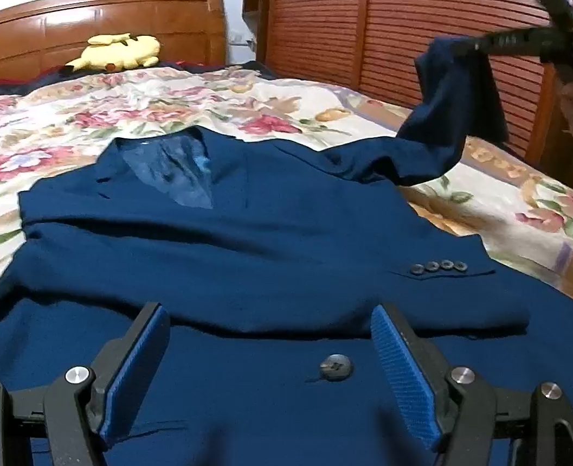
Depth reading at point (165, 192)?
36.9 centimeters

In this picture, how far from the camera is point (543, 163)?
63.1 centimeters

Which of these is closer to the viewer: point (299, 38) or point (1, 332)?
Point (1, 332)

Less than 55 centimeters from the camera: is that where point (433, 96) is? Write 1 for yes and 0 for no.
1

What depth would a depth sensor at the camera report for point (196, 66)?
140.5 centimeters

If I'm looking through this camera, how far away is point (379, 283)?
25.2 centimeters

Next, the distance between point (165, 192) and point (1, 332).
24.2 centimeters

